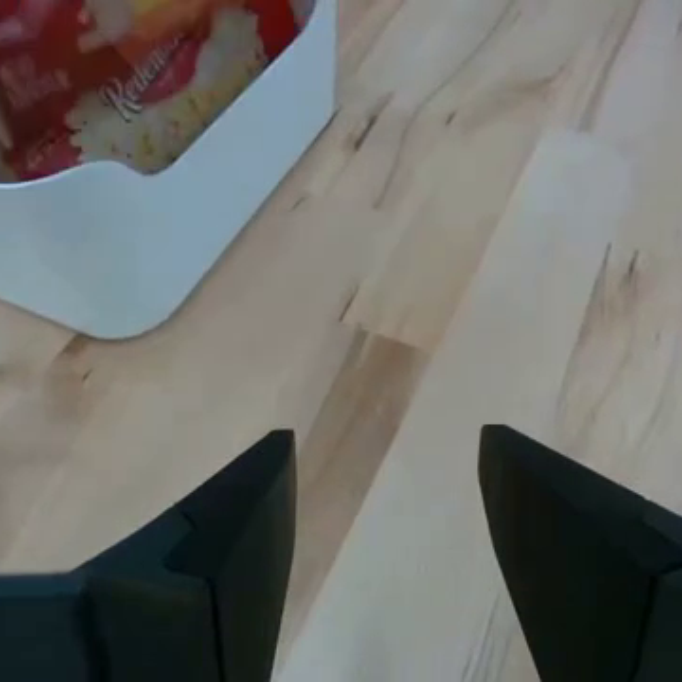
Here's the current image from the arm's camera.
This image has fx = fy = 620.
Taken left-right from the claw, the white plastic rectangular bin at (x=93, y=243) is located 8.5cm left.
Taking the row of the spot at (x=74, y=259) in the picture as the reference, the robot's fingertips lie below it.
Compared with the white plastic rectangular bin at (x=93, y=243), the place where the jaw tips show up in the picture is lower.
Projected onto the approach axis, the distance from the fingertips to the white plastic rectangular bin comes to 9.7cm.
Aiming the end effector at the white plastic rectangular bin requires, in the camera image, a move up.
